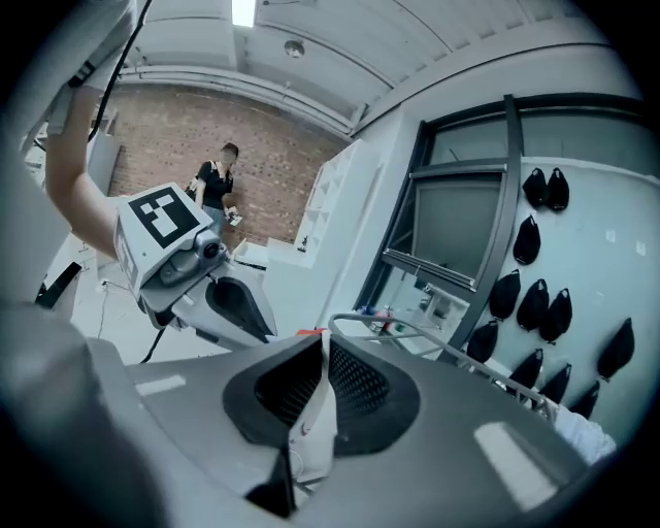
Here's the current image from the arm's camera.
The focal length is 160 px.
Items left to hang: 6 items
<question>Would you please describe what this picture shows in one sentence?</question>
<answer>A fisheye view over a grey gripper shows a bright room with a brick wall, someone standing in the background, a bare arm beside a device with a black-and-white square marker, and several black items on a pale wall to the right.</answer>
<question>The spot at [389, 136] is it farther from camera than the spot at [307, 164]? Yes or no?</question>
<answer>no</answer>
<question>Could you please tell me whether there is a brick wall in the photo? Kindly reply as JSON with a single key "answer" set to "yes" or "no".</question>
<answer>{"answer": "yes"}</answer>
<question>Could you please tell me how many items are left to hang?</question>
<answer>There are 6 items left to hang.</answer>
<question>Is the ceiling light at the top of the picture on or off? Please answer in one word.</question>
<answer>On</answer>
<question>how far between the person at [219, 186] and the spot at [389, 165]
Give it in feet.</question>
<answer>~6 feet</answer>
<question>Estimate the camera's range to the spot at [282, 151]. Give it in feet.</question>
<answer>~6 feet</answer>
<question>is the person at [219, 186] closer than 2 feet to the camera
Yes or no?</question>
<answer>no</answer>
